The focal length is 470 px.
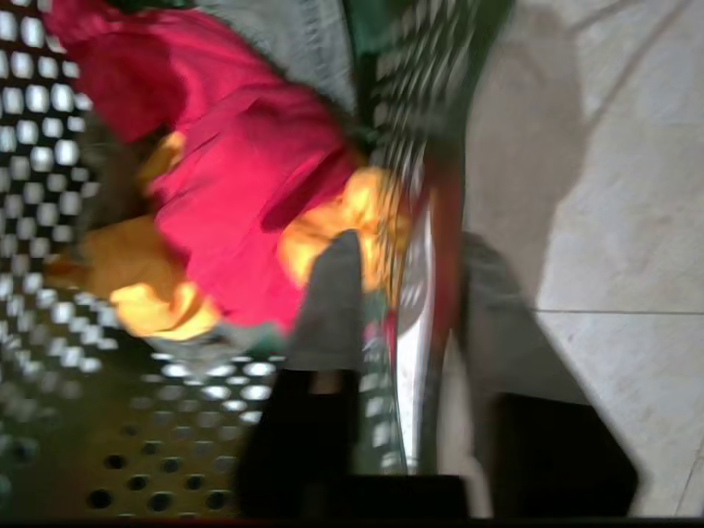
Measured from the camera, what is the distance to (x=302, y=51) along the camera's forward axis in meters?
0.347

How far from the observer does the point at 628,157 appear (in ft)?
1.428

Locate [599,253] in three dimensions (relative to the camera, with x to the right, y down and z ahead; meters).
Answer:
(0.250, -0.011, 0.470)

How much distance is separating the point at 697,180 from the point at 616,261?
10.5 cm

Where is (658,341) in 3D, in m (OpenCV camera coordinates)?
(0.337, 0.085, 0.507)

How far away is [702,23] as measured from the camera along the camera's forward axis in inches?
15.48

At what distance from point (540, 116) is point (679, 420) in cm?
40.8

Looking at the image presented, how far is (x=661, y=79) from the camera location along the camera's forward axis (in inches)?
16.13

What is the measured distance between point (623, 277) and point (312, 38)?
1.257ft

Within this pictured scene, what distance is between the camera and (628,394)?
533mm

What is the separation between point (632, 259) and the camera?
0.472 metres

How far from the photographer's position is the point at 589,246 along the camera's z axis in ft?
1.537

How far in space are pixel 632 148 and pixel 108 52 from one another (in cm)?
43.7

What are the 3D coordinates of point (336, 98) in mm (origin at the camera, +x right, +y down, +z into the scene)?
(-12, -125, 358)

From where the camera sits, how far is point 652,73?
0.408 metres

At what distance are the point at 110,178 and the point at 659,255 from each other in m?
0.502

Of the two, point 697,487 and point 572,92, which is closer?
point 572,92

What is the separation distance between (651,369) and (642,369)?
0.40 inches

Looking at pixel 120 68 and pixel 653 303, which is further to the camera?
pixel 653 303

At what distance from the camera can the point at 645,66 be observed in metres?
0.406

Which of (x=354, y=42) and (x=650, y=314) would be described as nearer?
(x=354, y=42)
